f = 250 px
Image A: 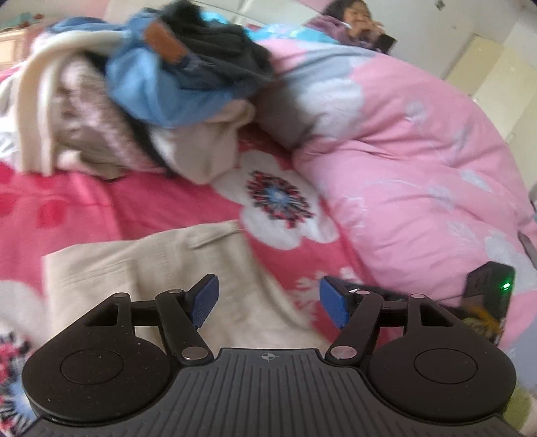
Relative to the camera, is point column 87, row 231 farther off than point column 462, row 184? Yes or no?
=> no
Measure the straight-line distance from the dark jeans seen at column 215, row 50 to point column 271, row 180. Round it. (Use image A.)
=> 0.25 metres
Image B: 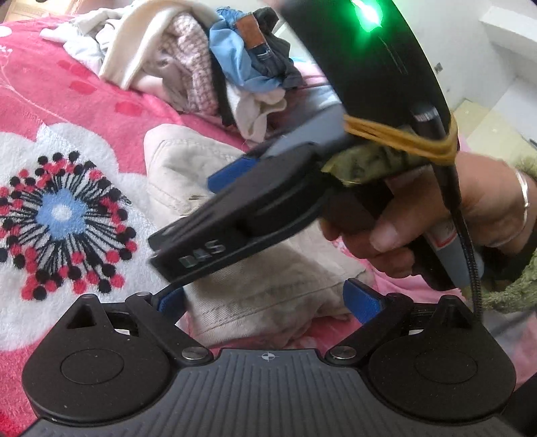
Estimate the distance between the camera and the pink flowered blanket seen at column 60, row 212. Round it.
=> 0.14 metres
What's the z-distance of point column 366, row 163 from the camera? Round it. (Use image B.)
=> 0.08 metres
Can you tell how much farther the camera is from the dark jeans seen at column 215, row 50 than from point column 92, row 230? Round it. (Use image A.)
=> 0.04 metres
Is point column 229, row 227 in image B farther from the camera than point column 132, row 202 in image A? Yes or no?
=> no
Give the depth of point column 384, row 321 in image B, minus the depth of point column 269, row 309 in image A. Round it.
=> -0.17 metres
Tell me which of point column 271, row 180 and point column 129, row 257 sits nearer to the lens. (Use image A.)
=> point column 129, row 257
